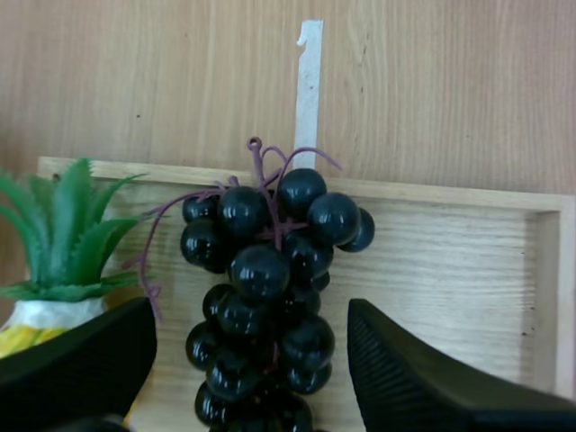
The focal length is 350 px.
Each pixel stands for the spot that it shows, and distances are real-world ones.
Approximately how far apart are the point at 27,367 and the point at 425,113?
195mm

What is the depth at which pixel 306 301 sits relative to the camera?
0.14 metres

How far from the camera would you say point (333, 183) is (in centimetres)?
16.8

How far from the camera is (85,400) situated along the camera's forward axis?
3.14 inches

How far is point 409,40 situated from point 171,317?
0.648 feet

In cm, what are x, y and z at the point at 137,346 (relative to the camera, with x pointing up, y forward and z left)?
(-3.9, 10.5, 4.7)

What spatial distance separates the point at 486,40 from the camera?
19.2 centimetres

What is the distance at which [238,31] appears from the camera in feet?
0.64

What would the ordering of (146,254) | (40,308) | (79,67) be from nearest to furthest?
1. (40,308)
2. (146,254)
3. (79,67)

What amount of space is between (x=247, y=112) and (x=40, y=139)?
0.387 feet

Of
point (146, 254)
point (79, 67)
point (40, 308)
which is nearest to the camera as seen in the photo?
point (40, 308)

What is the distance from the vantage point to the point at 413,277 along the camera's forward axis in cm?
17.9

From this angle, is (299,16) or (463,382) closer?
(463,382)

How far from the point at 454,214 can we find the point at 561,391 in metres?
0.09

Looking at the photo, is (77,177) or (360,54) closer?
(77,177)

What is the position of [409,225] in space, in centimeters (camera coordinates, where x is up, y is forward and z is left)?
(-0.3, 18.0, -6.1)

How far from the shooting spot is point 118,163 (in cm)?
17.0

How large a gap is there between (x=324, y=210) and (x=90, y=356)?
0.287 feet

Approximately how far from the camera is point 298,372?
137 millimetres

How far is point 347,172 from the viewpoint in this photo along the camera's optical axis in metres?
0.19

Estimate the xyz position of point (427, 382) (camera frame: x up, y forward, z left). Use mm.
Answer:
(-30, 63, -25)

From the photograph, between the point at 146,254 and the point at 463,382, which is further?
the point at 146,254

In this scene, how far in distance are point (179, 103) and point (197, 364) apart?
13.6 cm
